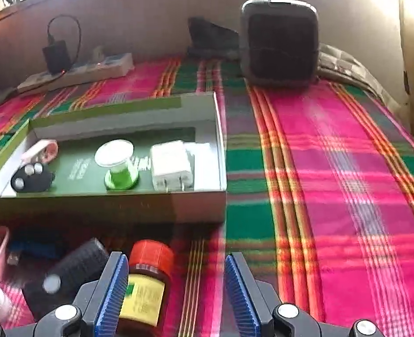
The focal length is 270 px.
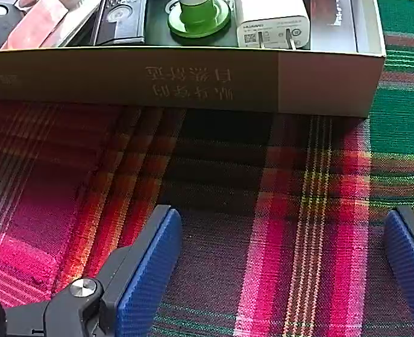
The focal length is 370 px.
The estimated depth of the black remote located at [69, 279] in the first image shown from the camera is 14.2 centimetres.
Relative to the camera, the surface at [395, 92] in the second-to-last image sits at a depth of 52.4 centimetres.
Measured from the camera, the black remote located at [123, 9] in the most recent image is 16.1 centimetres away.
